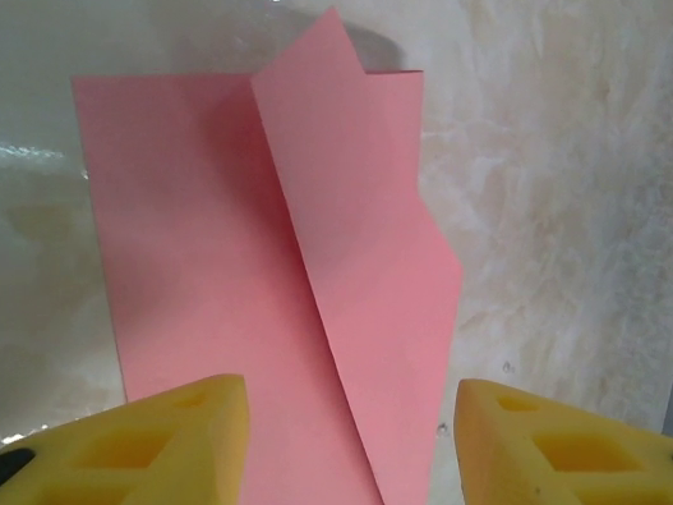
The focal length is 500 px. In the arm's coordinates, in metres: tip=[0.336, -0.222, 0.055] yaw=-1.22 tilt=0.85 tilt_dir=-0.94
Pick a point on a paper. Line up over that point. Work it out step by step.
Paper: pixel (277, 255)
Spot straight below the gripper: (223, 330)
Gap right in the picture ~ 0.016 m
Gap up in the picture ~ 0.015 m
Picture right, in the arm's axes = (cos(yaw), sin(yaw)) = (cos(-1.22), sin(-1.22)) = (0.344, -0.939)
Picture up, in the arm's axes = (-sin(yaw), cos(yaw)) = (0.939, 0.344)
Move = gap right * picture right + gap up * picture up = 0.016 * (0.344, -0.939) + 0.015 * (0.939, 0.344) = (0.020, -0.010) m
Target = tip + move = (0.336, -0.222) + (0.020, -0.010) = (0.356, -0.232) m
Distance to move = sqrt(0.020**2 + (-0.010)**2) = 0.022 m
Lined up already (within 0.02 m)? 0.022 >= 0.02, so no
